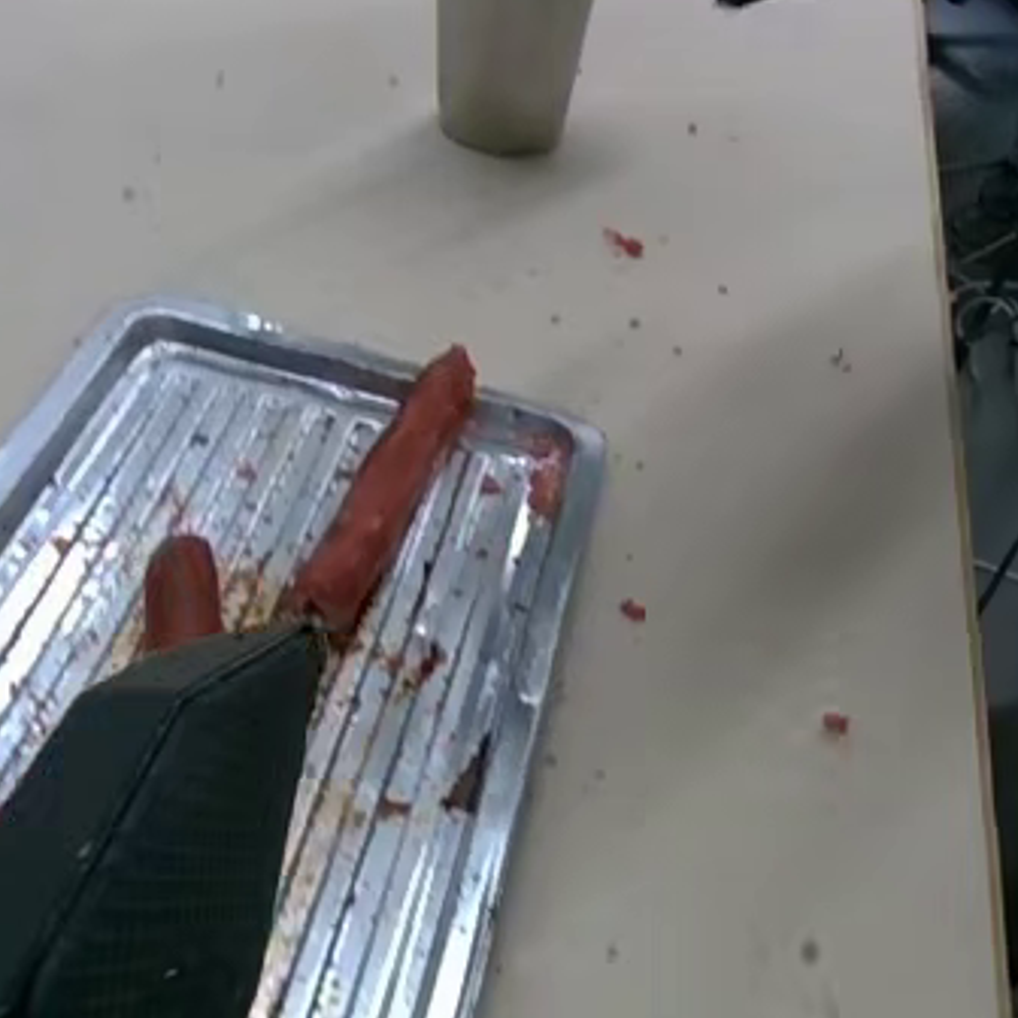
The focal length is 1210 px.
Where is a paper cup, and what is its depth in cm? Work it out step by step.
Position in the image: (516, 7)
Edges: (437, 7), (592, 7)
Apparent size = 592 - 437 = 155 px
Physical size ≈ 5.3 cm
Depth = focal length * physical size / apparent size = 1210 * 5.3 / 155 = 41.4 cm
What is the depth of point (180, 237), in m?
0.383
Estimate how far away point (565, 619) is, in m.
0.305
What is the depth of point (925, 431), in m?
0.391
